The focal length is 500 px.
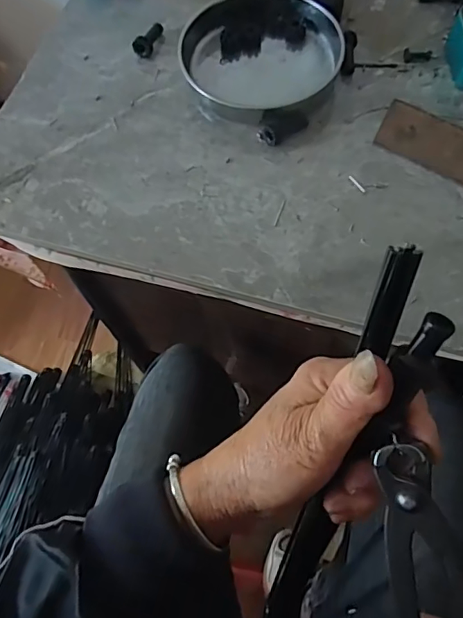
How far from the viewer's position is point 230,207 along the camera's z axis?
399 millimetres

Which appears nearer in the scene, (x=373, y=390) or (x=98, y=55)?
(x=373, y=390)

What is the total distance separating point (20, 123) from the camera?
0.439m

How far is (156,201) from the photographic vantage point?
0.404m

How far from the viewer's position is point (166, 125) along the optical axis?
0.433 meters

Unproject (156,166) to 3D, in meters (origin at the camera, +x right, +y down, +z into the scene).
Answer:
(-0.063, -0.120, 0.417)

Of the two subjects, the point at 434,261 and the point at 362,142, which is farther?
the point at 362,142

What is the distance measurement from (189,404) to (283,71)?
1.156 ft

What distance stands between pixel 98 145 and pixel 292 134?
0.166 m

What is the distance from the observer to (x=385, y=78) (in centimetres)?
44.8

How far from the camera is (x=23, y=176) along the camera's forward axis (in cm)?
41.7

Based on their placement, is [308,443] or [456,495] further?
[456,495]

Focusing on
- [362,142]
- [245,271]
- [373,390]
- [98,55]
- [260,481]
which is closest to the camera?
[373,390]

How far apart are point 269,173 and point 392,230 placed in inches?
4.29

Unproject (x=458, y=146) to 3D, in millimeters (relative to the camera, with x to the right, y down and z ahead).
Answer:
(181, -130, 391)

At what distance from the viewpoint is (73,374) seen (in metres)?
1.043

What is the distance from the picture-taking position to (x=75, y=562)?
0.849 ft

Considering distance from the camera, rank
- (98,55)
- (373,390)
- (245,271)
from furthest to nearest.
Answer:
(98,55), (245,271), (373,390)

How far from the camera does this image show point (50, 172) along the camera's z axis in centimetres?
41.8

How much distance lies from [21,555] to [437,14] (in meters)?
0.562

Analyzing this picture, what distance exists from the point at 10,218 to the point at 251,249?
0.194m

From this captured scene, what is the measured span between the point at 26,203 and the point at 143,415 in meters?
0.259

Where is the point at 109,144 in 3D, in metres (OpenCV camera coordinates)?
(-0.104, -0.141, 0.426)
